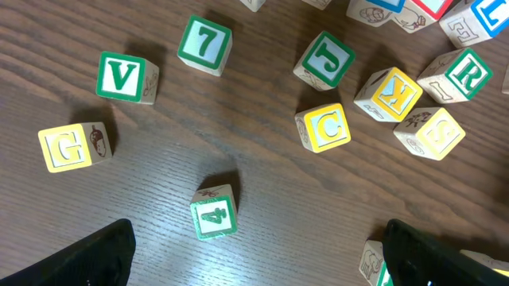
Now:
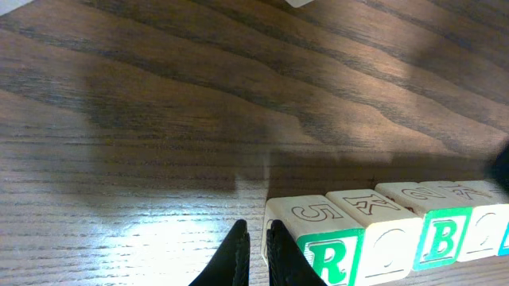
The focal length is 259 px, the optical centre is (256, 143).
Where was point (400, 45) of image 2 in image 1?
[465, 177]
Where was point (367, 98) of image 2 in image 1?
[443, 199]
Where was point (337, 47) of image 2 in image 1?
[430, 173]
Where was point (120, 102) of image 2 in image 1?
[334, 181]
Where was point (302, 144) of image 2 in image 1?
[404, 215]
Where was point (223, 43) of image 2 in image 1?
[379, 165]
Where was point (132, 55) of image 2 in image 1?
[344, 164]
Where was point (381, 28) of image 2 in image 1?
[455, 167]
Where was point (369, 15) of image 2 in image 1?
[449, 161]
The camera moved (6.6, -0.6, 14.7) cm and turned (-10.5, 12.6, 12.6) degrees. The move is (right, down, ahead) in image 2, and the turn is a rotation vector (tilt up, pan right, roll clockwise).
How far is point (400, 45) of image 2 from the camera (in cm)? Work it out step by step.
Same point in image 1: (465, 177)
Lens distortion: small
With the camera's turn undone = (465, 177) rotated by (10.5, -12.6, -12.6) degrees = (383, 93)
Disparity in y = 93 - 45 = 48 px
Pixels from centre = 93 - 143 = -50 px
Depth = (focal length * move down - pixels from centre * move ahead) / disparity = (259 * (-0.6) - (-50) * 14.7) / 48 = (-155.4 - (-735)) / 48 = 579.6 / 48 = 12.1 cm
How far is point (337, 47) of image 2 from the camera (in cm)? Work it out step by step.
Same point in image 1: (430, 173)
Lens distortion: small
With the camera's turn undone = (430, 173) rotated by (10.5, -12.6, -12.6) degrees = (355, 96)
Disparity in y = 96 - 47 = 49 px
Pixels from centre = 96 - 143 = -47 px
Depth = (focal length * move down - pixels from centre * move ahead) / disparity = (259 * (-0.6) - (-47) * 14.7) / 49 = (-155.4 - (-690.9)) / 49 = 535.5 / 49 = 10.9 cm
